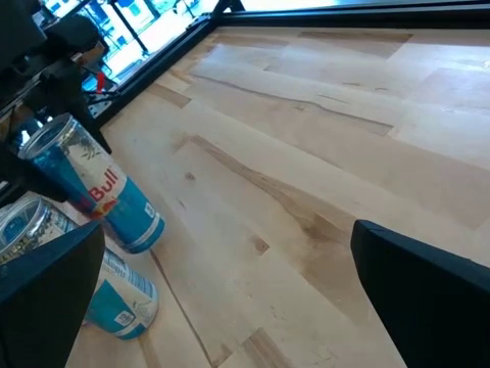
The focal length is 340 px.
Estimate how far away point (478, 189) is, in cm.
20.9
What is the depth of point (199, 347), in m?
0.243
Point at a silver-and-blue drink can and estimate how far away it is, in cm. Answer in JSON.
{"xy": [62, 149], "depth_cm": 24.4}
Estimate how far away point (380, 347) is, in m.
0.183
